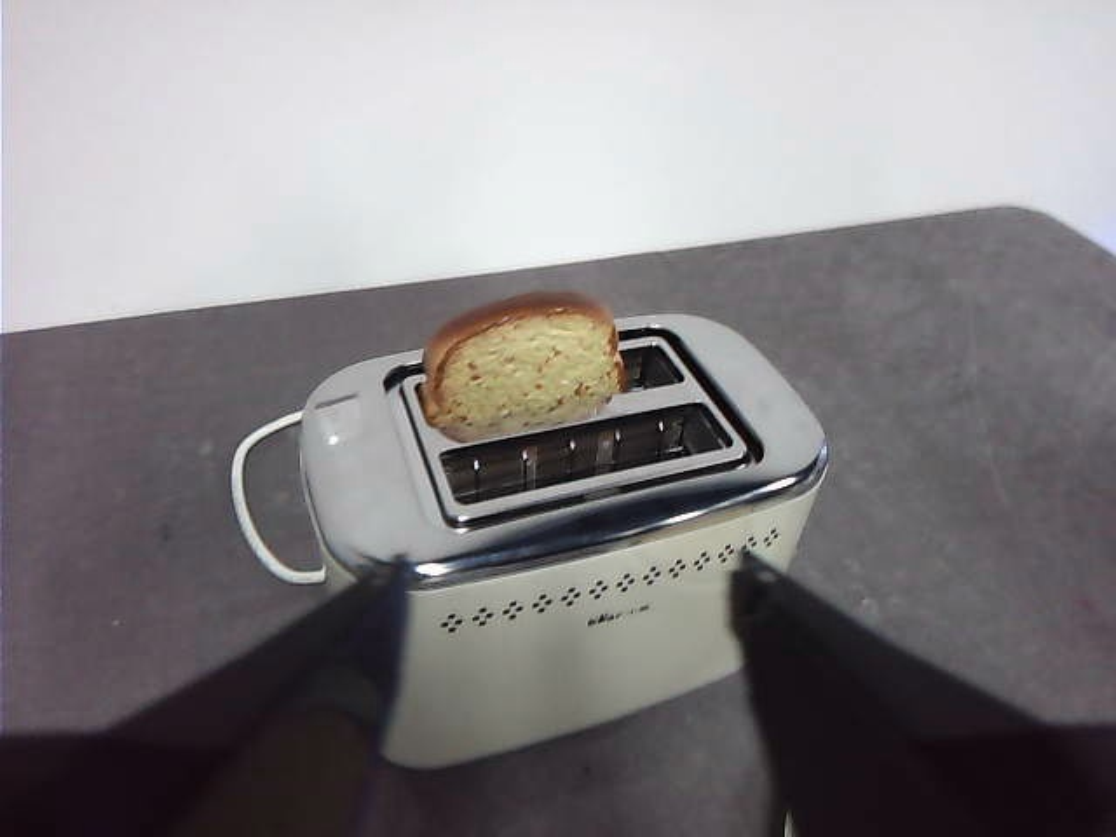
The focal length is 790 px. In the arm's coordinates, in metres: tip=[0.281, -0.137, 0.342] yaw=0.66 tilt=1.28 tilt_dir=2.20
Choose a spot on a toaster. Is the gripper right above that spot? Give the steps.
Toaster: pixel (567, 553)
Where the gripper would land: below the picture
Error right in the picture ≈ 0.010 m
Error up in the picture ≈ 0.145 m
Picture right, in the arm's axes = (cos(yaw), sin(yaw)) = (cos(0.66), sin(0.66)) = (0.790, 0.613)
Picture up, in the arm's axes = (-sin(yaw), cos(yaw)) = (-0.613, 0.790)
Move = error right · picture right + error up · picture up = 0.010 · (0.790, 0.613) + 0.145 · (-0.613, 0.790) = (-0.081, 0.121) m
Target = tip + move = (0.281, -0.137) + (-0.081, 0.121) = (0.200, -0.016) m
Length of the move = √((-0.081)² + 0.121²) = 0.146 m
Lined up (within 0.02 m)? 0.146 ≥ 0.02, so no
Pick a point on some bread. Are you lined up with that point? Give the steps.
Bread: pixel (525, 361)
Where the gripper would land: below the picture
Error right in the picture ≈ -0.013 m
Error up in the picture ≈ 0.244 m
Picture right, in the arm's axes = (cos(yaw), sin(yaw)) = (cos(0.66), sin(0.66)) = (0.790, 0.613)
Picture up, in the arm's axes = (-sin(yaw), cos(yaw)) = (-0.613, 0.790)
Move = error right · picture right + error up · picture up = -0.013 · (0.790, 0.613) + 0.244 · (-0.613, 0.790) = (-0.160, 0.185) m
Target = tip + move = (0.281, -0.137) + (-0.160, 0.185) = (0.121, 0.048) m
Length of the move = √((-0.160)² + 0.185²) = 0.245 m
Lined up (within 0.02 m)? 0.245 ≥ 0.02, so no
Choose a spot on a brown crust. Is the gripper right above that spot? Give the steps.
Brown crust: pixel (541, 304)
Where the gripper would land: below the picture
Error right in the picture ≈ -0.006 m
Error up in the picture ≈ 0.254 m
Picture right, in the arm's axes = (cos(yaw), sin(yaw)) = (cos(0.66), sin(0.66)) = (0.790, 0.613)
Picture up, in the arm's axes = (-sin(yaw), cos(yaw)) = (-0.613, 0.790)
Move = error right · picture right + error up · picture up = -0.006 · (0.790, 0.613) + 0.254 · (-0.613, 0.790) = (-0.160, 0.197) m
Target = tip + move = (0.281, -0.137) + (-0.160, 0.197) = (0.121, 0.060) m
Length of the move = √((-0.160)² + 0.197²) = 0.254 m
Lined up (within 0.02 m)? 0.254 ≥ 0.02, so no
